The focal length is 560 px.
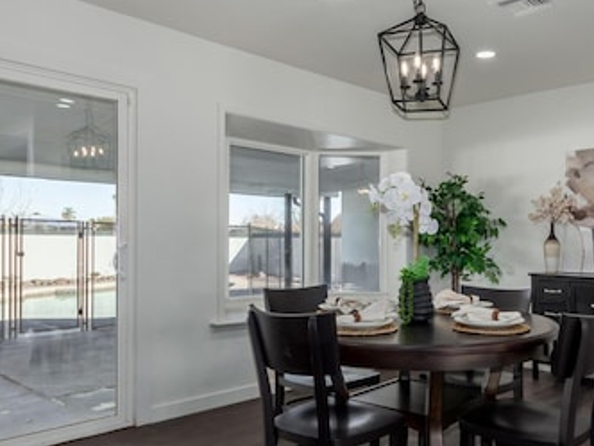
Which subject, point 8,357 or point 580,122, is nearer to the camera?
point 8,357

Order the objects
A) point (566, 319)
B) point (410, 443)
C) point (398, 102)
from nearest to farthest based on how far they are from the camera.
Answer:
point (566, 319) < point (398, 102) < point (410, 443)

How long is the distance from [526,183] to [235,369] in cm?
314

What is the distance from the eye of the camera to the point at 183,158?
4038 mm

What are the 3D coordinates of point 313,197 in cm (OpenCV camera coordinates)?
(18, -23, 526)

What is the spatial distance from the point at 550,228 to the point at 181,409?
11.3 ft

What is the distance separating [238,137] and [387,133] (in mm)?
1431

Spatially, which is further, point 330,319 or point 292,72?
point 292,72

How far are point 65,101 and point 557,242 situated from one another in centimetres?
383

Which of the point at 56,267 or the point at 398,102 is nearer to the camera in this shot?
the point at 398,102

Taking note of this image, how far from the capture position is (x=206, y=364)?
4.09 meters

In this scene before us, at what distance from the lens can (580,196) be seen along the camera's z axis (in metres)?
4.59

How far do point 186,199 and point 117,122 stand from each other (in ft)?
2.12

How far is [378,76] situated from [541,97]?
1588 millimetres

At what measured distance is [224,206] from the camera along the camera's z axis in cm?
428

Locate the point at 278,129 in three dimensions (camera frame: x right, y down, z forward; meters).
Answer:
(-0.12, -0.75, 4.70)

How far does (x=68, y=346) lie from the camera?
377 centimetres

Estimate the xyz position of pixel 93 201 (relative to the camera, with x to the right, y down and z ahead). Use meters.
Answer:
(-1.26, -0.12, 3.81)

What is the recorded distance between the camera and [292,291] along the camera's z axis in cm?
330

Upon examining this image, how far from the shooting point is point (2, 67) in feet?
11.2

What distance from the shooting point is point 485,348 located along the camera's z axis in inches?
76.3

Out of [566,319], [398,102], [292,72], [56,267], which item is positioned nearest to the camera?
[566,319]

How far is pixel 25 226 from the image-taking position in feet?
11.8
